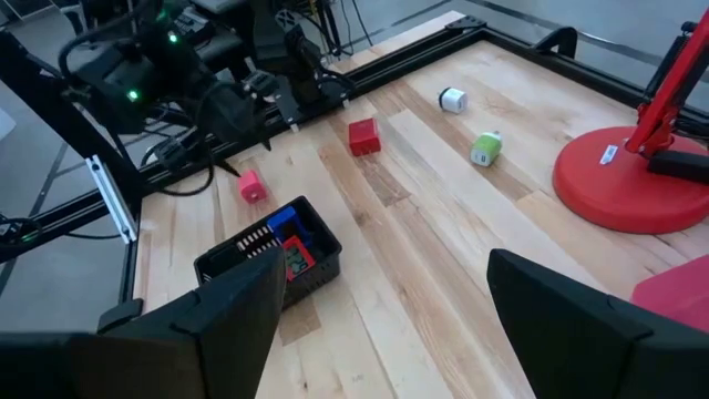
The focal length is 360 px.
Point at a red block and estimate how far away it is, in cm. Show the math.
Location: (366, 144)
Opposite edges: (349, 140), (377, 134)
Span in the image = √((377 − 349)² + (140 − 134)²) = 29 px
Real span ≈ 4.5 cm
Distance = focal length × real span / span in the image = 360 × 4.5 / 29 = 55.9 cm
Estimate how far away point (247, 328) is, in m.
0.078
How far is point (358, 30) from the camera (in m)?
3.254
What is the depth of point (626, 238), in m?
0.361
